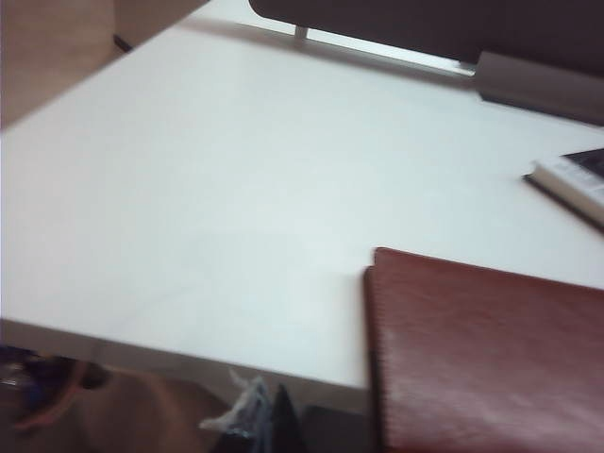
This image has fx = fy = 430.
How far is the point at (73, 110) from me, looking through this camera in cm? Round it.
43cm
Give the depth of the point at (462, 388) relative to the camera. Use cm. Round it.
23cm
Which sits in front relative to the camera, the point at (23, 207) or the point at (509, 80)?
The point at (23, 207)
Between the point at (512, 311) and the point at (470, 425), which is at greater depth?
The point at (512, 311)
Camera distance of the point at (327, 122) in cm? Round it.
52cm
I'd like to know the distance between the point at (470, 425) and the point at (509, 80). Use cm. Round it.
70cm
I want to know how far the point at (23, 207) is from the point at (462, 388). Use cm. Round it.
31cm
